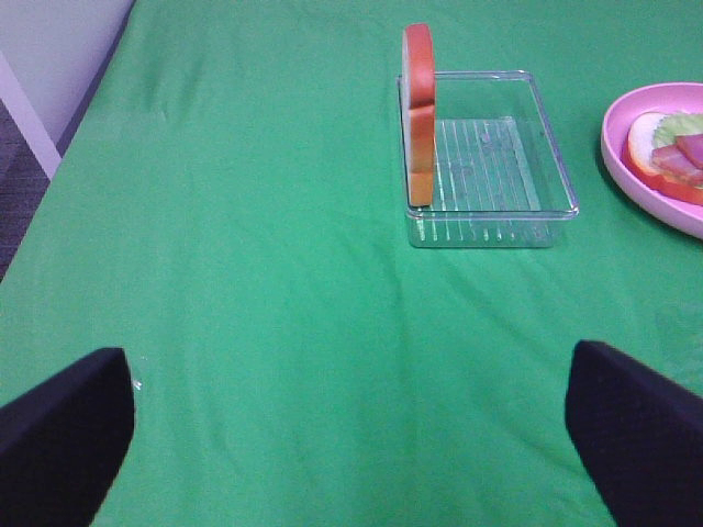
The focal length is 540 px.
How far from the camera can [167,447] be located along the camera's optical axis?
356 millimetres

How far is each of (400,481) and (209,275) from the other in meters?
0.22

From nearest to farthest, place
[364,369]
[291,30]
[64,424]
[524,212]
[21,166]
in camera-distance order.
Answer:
[64,424]
[364,369]
[524,212]
[291,30]
[21,166]

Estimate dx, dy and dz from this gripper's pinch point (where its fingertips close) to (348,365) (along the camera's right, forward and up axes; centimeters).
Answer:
(0.0, 27.1, -5.9)

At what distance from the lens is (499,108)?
566 mm

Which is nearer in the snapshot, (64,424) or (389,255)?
(64,424)

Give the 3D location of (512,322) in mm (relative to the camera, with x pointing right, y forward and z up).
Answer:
(124, 413, -63)

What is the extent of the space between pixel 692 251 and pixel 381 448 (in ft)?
1.02

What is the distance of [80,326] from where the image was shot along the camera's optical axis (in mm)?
414

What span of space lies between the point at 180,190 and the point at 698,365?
1.455 feet

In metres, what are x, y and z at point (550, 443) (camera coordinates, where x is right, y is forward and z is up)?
(0.131, 0.355, -0.132)

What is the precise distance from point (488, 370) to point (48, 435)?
0.34m

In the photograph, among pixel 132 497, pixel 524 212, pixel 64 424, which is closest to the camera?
pixel 64 424

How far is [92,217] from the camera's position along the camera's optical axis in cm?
48.6

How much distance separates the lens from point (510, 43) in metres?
0.67

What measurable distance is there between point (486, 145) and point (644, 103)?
6.56 inches

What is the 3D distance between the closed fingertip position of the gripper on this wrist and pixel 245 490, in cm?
25.9

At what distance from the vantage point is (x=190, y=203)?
1.627 ft

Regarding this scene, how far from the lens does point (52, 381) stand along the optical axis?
9.9 centimetres

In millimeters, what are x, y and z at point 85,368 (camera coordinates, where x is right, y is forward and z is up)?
(-50, 104, -24)

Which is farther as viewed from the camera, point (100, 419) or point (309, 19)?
point (309, 19)

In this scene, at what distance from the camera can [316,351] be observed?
1.306 feet

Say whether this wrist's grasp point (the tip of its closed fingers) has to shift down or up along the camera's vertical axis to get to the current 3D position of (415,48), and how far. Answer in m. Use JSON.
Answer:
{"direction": "up", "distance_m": 0.178}

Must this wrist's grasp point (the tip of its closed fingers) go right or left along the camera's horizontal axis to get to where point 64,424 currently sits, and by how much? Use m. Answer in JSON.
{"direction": "left", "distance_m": 0.049}

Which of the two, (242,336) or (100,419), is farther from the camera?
(242,336)

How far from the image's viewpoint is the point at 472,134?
55.6cm

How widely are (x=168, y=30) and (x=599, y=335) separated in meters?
0.60
